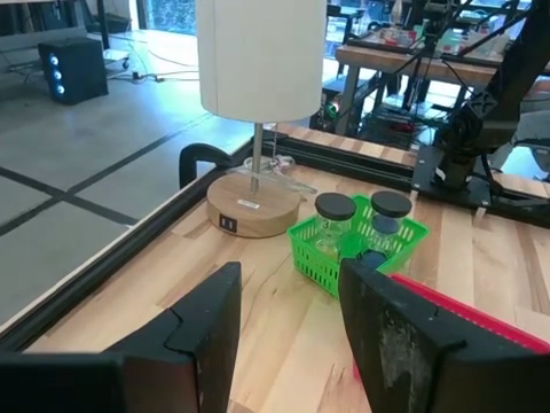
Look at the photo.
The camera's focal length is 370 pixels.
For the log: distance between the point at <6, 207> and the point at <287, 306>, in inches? approx. 83.3 inches
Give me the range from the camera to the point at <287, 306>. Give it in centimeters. approx. 41.9 centimeters
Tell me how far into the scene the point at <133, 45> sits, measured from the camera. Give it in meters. approx. 4.708 meters
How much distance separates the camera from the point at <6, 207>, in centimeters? approx. 193.5 centimeters
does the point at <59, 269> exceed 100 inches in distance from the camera no
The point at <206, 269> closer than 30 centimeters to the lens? no
